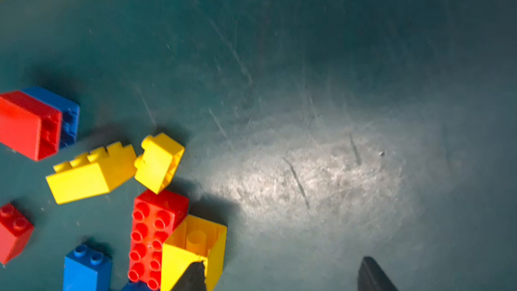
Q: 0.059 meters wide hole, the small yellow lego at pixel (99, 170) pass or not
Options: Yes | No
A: Yes
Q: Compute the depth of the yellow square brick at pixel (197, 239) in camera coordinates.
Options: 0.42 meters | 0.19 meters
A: 0.19 meters
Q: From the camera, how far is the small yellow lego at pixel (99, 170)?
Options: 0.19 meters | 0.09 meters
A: 0.19 meters
